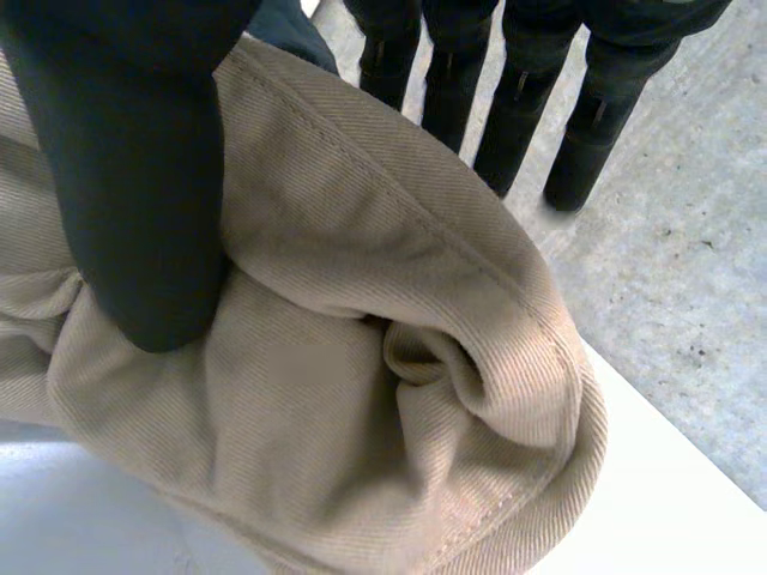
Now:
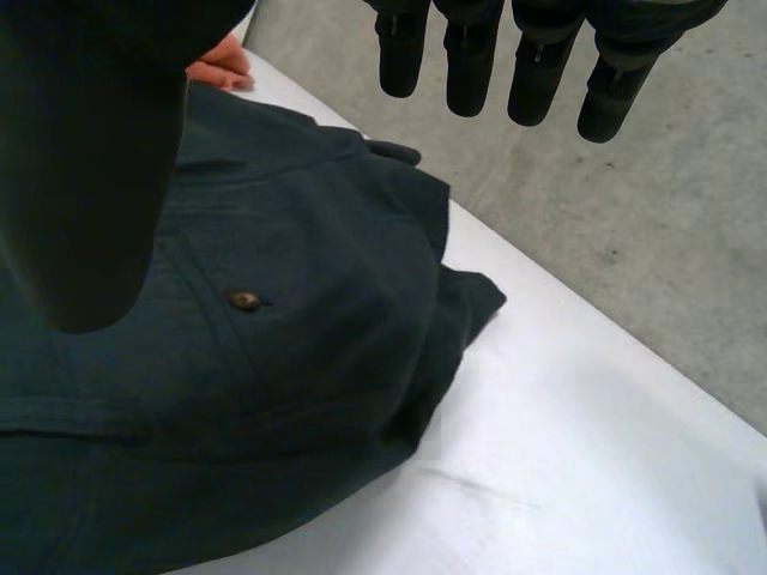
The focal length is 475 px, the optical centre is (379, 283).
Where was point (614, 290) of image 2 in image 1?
[695, 402]
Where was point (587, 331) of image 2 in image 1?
[670, 456]
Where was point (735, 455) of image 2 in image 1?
out of view
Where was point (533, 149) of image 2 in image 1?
[608, 211]
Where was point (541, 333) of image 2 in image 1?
[621, 457]
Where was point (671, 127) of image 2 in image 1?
out of view
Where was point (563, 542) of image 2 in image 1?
out of view
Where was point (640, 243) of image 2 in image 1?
[739, 347]
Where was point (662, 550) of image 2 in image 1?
out of view
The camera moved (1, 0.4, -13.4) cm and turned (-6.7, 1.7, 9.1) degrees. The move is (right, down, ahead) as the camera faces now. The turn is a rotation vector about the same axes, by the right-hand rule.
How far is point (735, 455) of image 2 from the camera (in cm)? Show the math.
Match in image 1: out of view, so can't triangulate
Depth ≈ 47.9 cm
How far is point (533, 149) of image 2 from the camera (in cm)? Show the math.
Match in image 1: (608, 211)
Lens distortion: small
Corrected for the turn = (608, 211) rotated by (6.7, -1.7, -9.1) degrees = (578, 119)
Disparity in x = 578 - 533 = 45 px
Pixels from centre = 578 - 379 = 199 px
Depth = (focal length · move right - pixels from centre · move ahead) / disparity = (475 · 1 - 199 · (-13.4)) / 45 = (475 - (-2666.6)) / 45 = 3141.6 / 45 = 69.8 cm
